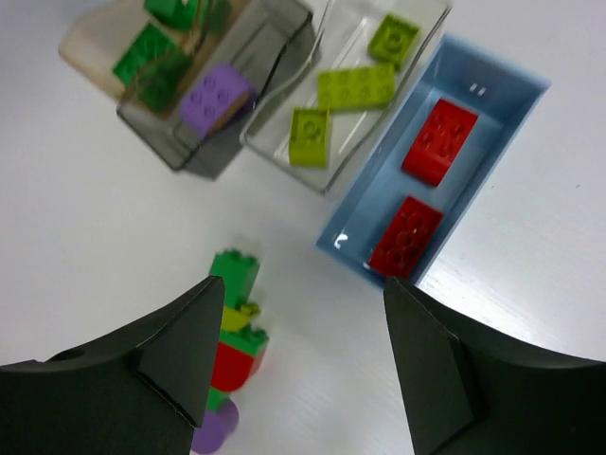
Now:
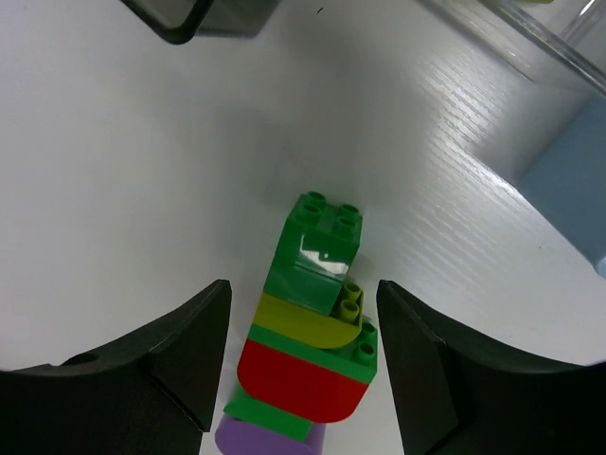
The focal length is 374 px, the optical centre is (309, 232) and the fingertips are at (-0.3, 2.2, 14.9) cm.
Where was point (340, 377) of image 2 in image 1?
[237, 352]
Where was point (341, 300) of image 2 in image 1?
[242, 303]
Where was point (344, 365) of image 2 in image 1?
[239, 343]
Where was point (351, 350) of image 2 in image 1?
[244, 332]
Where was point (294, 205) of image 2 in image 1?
[221, 252]
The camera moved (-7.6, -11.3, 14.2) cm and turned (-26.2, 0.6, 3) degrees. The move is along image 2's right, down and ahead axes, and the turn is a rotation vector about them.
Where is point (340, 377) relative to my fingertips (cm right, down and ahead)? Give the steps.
In image 1: (237, 352)
Lens distortion: small
With the camera's turn undone = (237, 352) rotated by (26.2, -0.6, -3) degrees = (238, 180)
Disparity in y = 180 − 377 = -197 px
Pixels from centre = 180 − 232 = -52 px
Depth = (focal length × move down − pixels from centre × move ahead) / disparity = (374 × (-11.3) − (-52) × 14.2) / (-197) = (-4226.2 − (-738.4)) / (-197) = -3487.8 / (-197) = 17.7 cm
Right of the camera = (x − centre x) × depth / focal length = (340 − 309) × 17.7 / 374 = 1.5 cm
Down from the camera = (y − centre y) × depth / focal length = (377 − 232) × 17.7 / 374 = 6.9 cm
Offset = (right, down, depth) − fingertips = (1.5, 6.9, 17.7) − (-0.3, 2.2, 14.9) = (1.8, 4.7, 2.8) cm
If I closed now, would that point be between the fingertips? no
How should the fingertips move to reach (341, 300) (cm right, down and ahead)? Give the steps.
In image 1: (242, 303)
Lens distortion: small
With the camera's turn undone = (242, 303) rotated by (26.2, -0.6, -3) degrees = (236, 132)
Disparity in y = 132 − 300 = -168 px
Pixels from centre = 132 − 232 = -100 px
Depth = (focal length × move down − pixels from centre × move ahead) / disparity = (374 × (-11.3) − (-100) × 14.2) / (-168) = (-4226.2 − (-1420)) / (-168) = -2806.2 / (-168) = 16.7 cm
Right of the camera = (x − centre x) × depth / focal length = (341 − 309) × 16.7 / 374 = 1.4 cm
Down from the camera = (y − centre y) × depth / focal length = (300 − 232) × 16.7 / 374 = 3.0 cm
Offset = (right, down, depth) − fingertips = (1.4, 3.0, 16.7) − (-0.3, 2.2, 14.9) = (1.7, 0.8, 1.8) cm
If I closed now, would that point be between the fingertips? no
